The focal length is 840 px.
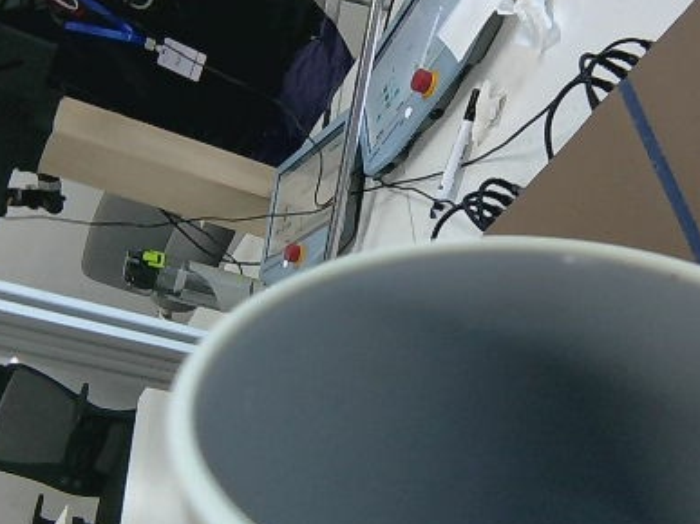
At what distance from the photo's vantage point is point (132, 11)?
1.57 m

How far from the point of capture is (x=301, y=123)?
5.156 ft

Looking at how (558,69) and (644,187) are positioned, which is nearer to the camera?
(644,187)

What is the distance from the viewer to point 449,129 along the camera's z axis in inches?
37.90

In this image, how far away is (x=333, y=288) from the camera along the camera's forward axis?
12.5 centimetres

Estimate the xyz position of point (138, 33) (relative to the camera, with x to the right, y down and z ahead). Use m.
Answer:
(-0.391, -0.425, 1.567)

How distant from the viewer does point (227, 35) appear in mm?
1590

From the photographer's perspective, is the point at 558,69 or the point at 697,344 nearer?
the point at 697,344

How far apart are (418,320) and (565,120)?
675 millimetres

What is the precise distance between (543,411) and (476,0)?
85.3cm

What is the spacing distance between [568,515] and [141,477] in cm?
176.5

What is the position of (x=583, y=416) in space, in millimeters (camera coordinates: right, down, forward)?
(38, 25, 136)

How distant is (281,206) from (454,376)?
1228 mm

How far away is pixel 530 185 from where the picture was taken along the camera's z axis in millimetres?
610

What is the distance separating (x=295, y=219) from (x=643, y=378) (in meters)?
1.16

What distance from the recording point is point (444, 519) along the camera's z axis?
0.14 meters

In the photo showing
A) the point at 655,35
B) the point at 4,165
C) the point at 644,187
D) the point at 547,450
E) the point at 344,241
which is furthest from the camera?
the point at 4,165

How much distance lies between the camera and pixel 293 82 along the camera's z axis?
155.8 centimetres

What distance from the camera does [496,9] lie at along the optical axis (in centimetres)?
85.7

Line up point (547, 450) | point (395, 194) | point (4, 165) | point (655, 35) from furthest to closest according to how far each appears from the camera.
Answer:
point (4, 165) → point (395, 194) → point (655, 35) → point (547, 450)

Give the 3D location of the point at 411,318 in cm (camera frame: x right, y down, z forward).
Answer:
(1.0, 0.9, 13.1)

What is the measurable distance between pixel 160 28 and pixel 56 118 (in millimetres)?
352

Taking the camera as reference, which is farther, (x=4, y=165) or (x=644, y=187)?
(x=4, y=165)
